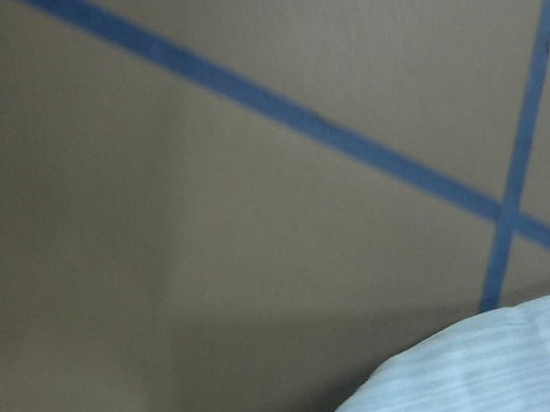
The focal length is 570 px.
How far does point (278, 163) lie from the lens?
8.48 inches

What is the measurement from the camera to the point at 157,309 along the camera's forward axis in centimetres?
19.7

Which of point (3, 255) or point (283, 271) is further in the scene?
point (283, 271)

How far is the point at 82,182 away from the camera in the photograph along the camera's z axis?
0.19 metres

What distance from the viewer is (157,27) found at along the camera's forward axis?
0.20 m

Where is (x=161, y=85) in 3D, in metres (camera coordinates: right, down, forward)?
(-0.040, -0.042, 0.201)

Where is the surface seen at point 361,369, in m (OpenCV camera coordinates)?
(0.034, 0.064, 0.226)

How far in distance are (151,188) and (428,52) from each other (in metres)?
0.13

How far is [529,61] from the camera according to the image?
0.27 meters

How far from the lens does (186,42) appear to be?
8.13 inches

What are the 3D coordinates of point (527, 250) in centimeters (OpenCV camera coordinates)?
(11.2, 2.0, 26.3)

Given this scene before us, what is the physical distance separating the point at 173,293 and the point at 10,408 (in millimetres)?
63

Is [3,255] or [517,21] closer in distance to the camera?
[3,255]

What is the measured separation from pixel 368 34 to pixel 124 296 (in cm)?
14.3

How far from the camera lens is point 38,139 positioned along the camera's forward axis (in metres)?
0.18

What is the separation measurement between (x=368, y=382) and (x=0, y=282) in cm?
15.2

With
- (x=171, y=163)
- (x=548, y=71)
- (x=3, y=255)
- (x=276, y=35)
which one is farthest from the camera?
(x=548, y=71)

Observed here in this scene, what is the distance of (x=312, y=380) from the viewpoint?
0.714 ft

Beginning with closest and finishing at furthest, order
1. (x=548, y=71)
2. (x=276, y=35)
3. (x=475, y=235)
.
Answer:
(x=276, y=35) → (x=475, y=235) → (x=548, y=71)

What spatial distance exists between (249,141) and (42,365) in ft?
0.34

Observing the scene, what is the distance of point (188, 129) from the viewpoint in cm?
20.4

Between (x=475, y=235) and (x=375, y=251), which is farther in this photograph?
(x=475, y=235)

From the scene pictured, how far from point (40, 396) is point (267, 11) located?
6.26 inches
